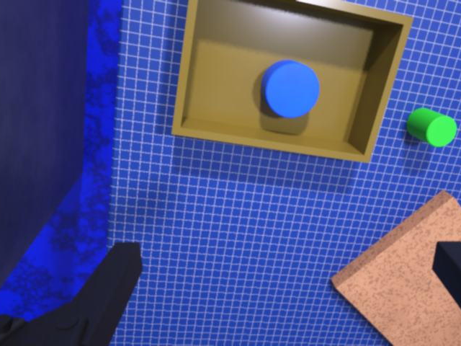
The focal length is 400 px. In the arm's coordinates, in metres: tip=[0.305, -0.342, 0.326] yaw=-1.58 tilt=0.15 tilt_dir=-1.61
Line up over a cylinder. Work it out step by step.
Cylinder: at (289, 88)
Where the gripper would land: (223, 98)
Offset right in the picture ≈ 0.058 m
Offset up in the picture ≈ 0.013 m
Picture right, in the arm's axes = (cos(yaw), sin(yaw)) = (cos(-1.58), sin(-1.58)) = (-0.009, -1.000)
Picture up, in the arm's axes = (-sin(yaw), cos(yaw)) = (1.000, -0.009)
Move = offset right × picture right + offset up × picture up = 0.058 × (-0.009, -1.000) + 0.013 × (1.000, -0.009) = (0.012, -0.058) m
Goal = tip + move = (0.305, -0.342) + (0.012, -0.058) = (0.317, -0.400) m
Length of the move = √(0.012² + (-0.058)²) = 0.059 m
Lined up before the move (within 0.02 m)? 0.059 ≥ 0.02, so no
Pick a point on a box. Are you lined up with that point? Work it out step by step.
Box: at (410, 281)
Where the gripper would land: (223, 98)
Offset right in the picture ≈ 0.210 m
Offset up in the picture ≈ -0.217 m
Picture right, in the arm's axes = (cos(yaw), sin(yaw)) = (cos(-1.58), sin(-1.58)) = (-0.009, -1.000)
Picture up, in the arm's axes = (-sin(yaw), cos(yaw)) = (1.000, -0.009)
Move = offset right × picture right + offset up × picture up = 0.210 × (-0.009, -1.000) + (-0.217) × (1.000, -0.009) = (-0.219, -0.208) m
Goal = tip + move = (0.305, -0.342) + (-0.219, -0.208) = (0.086, -0.550) m
Length of the move = √((-0.219)² + (-0.208)²) = 0.302 m
Lined up (within 0.02 m)? 0.302 ≥ 0.02, so no
